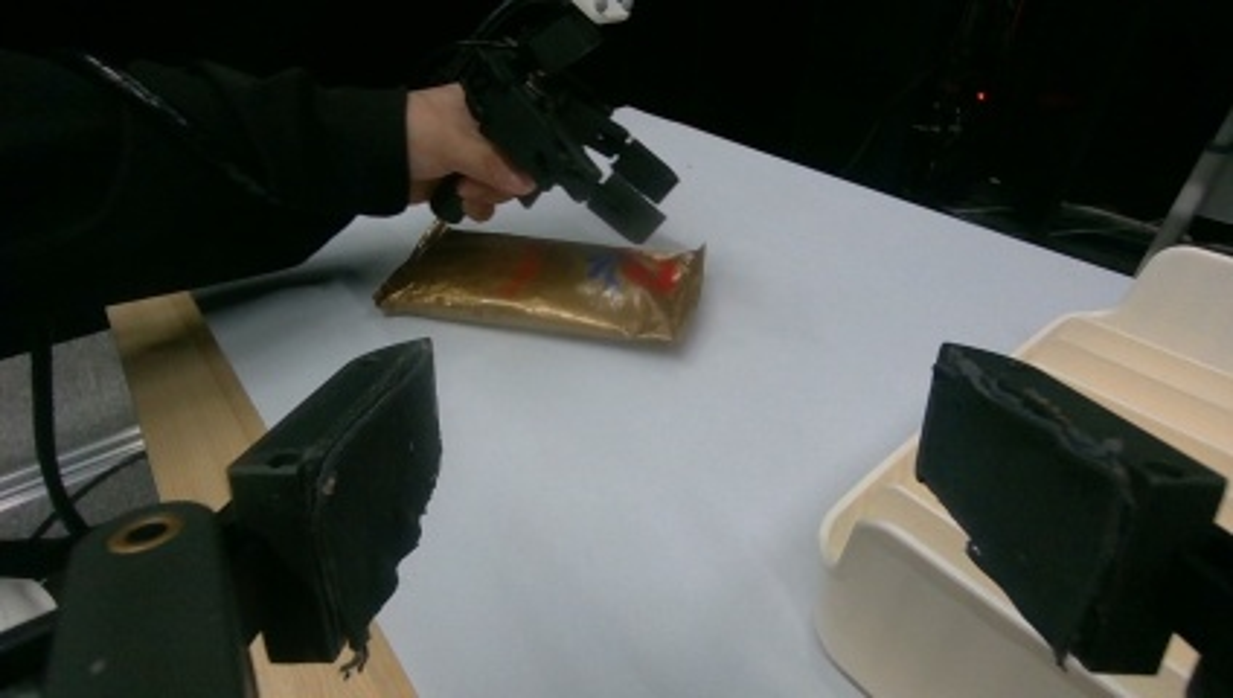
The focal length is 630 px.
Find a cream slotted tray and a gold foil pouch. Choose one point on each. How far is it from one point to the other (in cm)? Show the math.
Cream slotted tray: pixel (926, 632), depth ≈ 16.9 cm
Gold foil pouch: pixel (507, 280), depth ≈ 39.0 cm
Offset across the image ≈ 19.1 cm
Depth offset = 39.0 - 16.9 = 22.1 cm
Total distance = √(offset across the image² + depth offset²) = √(19.1² + 22.1²) = 29.2 cm
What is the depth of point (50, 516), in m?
1.048
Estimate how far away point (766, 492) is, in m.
0.284
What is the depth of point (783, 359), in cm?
36.3
